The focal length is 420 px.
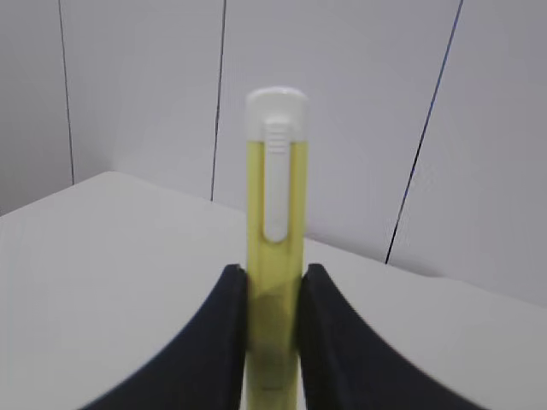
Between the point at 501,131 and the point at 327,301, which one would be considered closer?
the point at 327,301

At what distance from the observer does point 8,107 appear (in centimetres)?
111.0

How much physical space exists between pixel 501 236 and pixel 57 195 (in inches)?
35.05

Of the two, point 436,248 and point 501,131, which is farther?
point 436,248

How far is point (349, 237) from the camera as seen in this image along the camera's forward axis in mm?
867

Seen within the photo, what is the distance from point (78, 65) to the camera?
3.161 ft

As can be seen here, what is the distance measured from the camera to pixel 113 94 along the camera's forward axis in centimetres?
95.7

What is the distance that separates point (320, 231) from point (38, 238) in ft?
1.770

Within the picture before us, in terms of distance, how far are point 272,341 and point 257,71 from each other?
0.741 m

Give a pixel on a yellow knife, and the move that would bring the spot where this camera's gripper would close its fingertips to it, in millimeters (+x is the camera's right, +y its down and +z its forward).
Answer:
(275, 196), offset (1, -24, -20)

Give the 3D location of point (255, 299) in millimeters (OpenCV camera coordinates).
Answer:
(-5, 29, 109)

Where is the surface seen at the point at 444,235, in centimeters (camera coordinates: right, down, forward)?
(31.5, 8.7, 78.8)

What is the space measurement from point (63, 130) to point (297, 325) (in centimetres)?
110.8

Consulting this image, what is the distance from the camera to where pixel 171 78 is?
0.880 meters

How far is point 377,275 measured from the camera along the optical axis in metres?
0.794

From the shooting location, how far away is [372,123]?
75.7cm

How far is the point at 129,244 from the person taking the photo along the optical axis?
2.557 feet

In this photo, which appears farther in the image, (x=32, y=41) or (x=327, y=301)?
(x=32, y=41)
